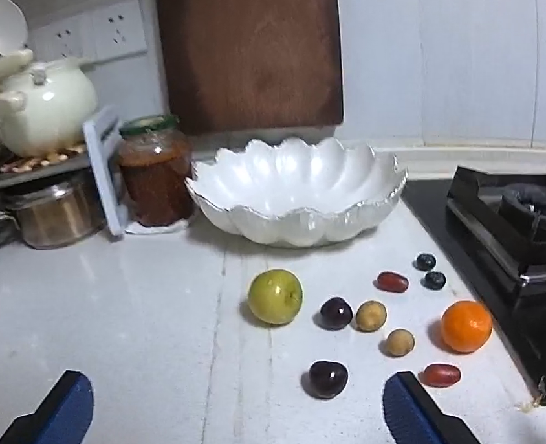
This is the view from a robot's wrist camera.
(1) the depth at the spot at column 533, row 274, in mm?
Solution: 358 mm
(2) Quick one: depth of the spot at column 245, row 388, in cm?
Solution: 28.2 cm
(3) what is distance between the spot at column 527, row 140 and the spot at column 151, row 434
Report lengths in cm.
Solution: 78.7 cm
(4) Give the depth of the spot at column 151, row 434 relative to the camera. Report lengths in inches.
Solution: 9.6 in
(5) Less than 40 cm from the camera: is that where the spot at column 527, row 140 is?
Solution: no
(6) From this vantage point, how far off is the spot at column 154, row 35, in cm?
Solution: 55.5 cm
